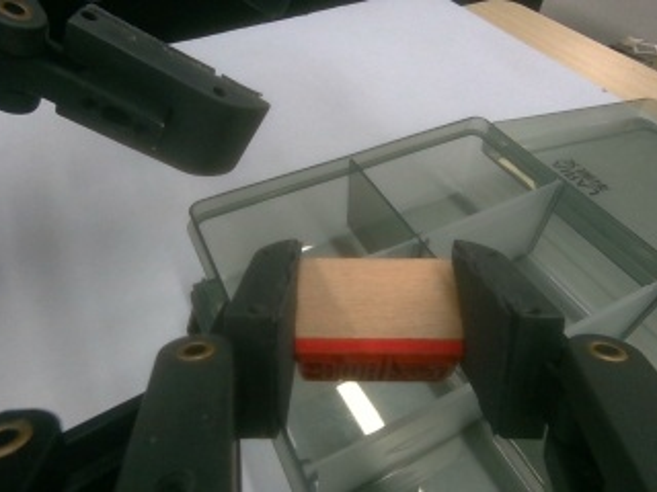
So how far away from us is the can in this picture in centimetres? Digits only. Not in the image
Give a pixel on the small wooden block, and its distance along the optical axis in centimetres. (x=376, y=300), 8.5 cm
